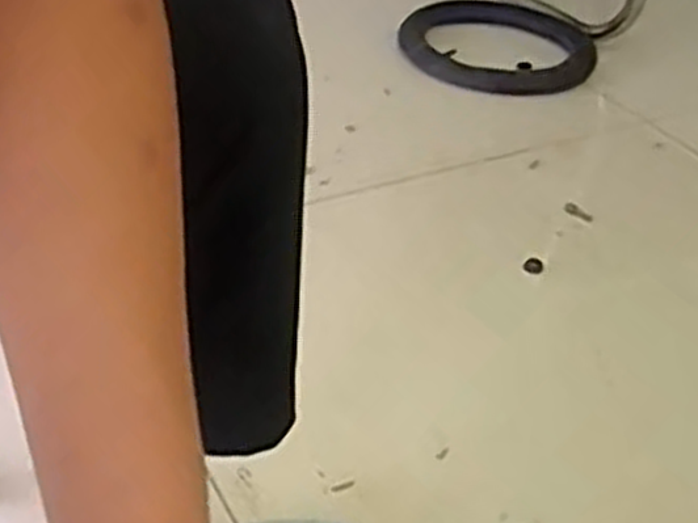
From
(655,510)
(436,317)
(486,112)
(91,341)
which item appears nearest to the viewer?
(91,341)

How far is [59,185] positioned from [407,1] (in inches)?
55.17

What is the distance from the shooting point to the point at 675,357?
1044mm

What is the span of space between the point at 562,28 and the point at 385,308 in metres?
0.620

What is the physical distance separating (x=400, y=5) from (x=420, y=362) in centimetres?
70.4

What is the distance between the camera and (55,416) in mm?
276

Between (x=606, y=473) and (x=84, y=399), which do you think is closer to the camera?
(x=84, y=399)

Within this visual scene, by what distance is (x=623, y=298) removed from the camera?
3.594ft

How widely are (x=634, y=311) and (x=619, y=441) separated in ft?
0.466

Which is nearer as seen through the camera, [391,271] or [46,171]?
[46,171]

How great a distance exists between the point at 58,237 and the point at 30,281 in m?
0.018

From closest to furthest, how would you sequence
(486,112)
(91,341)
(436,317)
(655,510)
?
(91,341) < (655,510) < (436,317) < (486,112)

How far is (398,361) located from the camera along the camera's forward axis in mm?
1119

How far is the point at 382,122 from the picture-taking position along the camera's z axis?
132.7 cm

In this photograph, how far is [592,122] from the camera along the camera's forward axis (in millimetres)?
1413

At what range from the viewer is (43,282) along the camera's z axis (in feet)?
0.893

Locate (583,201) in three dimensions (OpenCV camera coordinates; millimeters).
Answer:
(270, -73, 1196)

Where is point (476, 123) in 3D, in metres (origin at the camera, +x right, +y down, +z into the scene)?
(0.170, -0.187, 1.350)

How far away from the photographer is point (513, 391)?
107.5 cm

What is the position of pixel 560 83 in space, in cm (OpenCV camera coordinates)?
(30.0, -25.8, 145.0)

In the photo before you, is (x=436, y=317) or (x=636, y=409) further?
(x=436, y=317)

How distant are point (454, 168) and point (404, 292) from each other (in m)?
0.178

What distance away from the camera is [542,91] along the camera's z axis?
1426 millimetres
